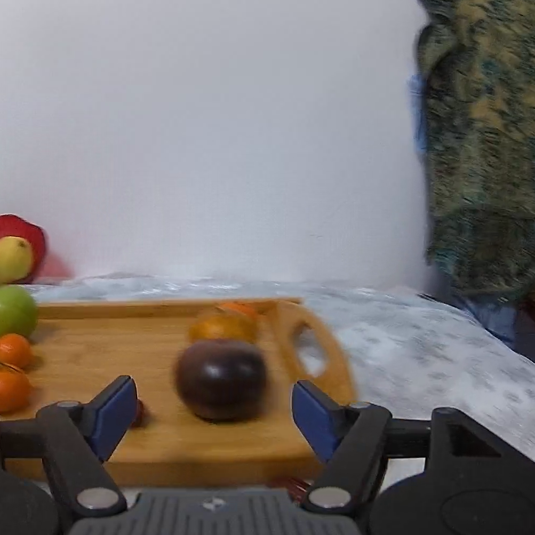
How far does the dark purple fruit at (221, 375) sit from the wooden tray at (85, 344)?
18.3 centimetres
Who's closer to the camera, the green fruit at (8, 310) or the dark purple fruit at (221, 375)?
The dark purple fruit
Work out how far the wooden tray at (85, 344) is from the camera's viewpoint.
36.8 centimetres
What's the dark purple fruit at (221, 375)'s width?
5.8 centimetres
